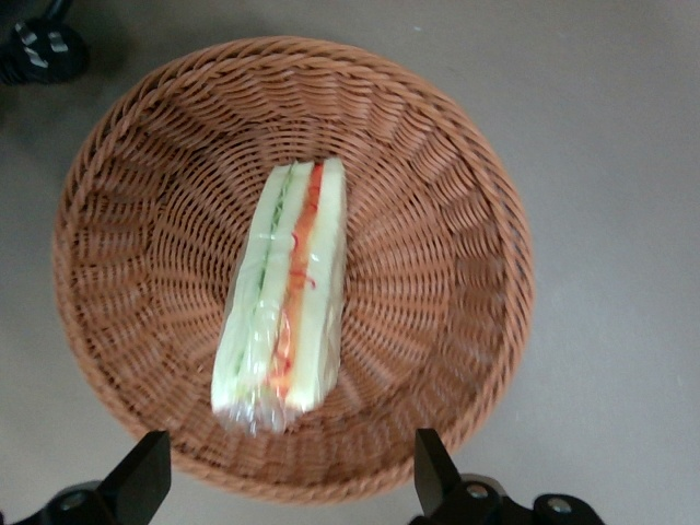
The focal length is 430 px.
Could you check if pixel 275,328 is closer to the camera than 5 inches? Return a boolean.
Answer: false
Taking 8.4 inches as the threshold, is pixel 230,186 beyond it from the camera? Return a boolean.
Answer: true
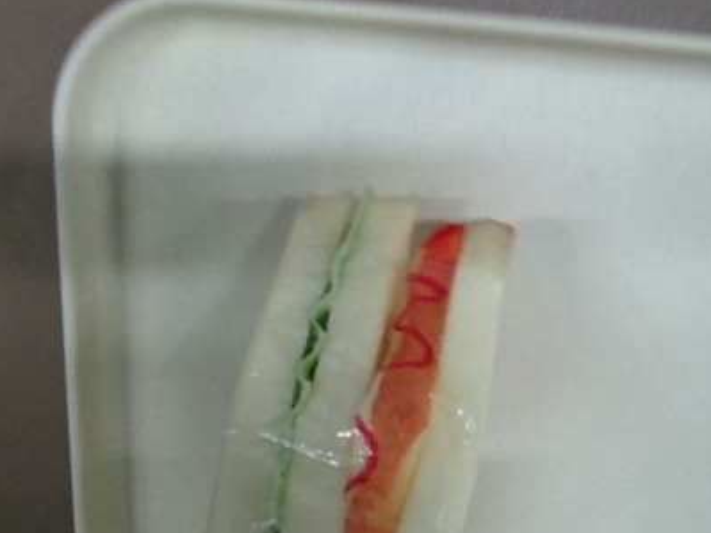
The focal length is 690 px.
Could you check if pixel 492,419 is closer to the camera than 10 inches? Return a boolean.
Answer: true
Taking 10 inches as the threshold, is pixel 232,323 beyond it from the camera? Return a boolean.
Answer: false
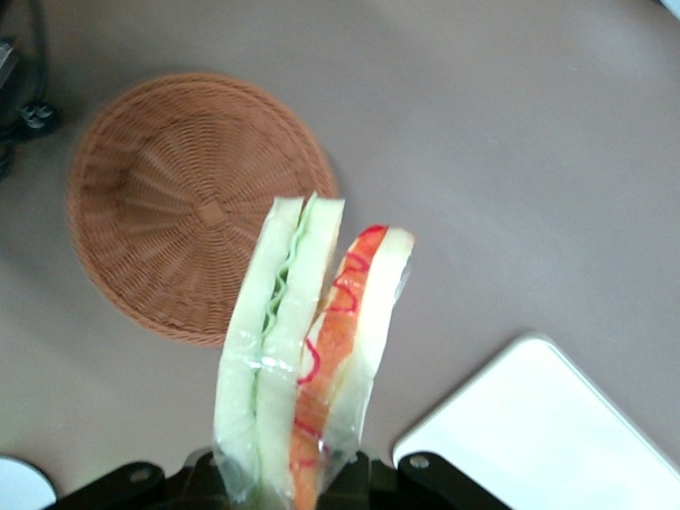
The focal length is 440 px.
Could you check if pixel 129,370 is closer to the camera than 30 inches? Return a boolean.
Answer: true
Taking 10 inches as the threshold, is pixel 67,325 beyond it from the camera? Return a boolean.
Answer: true
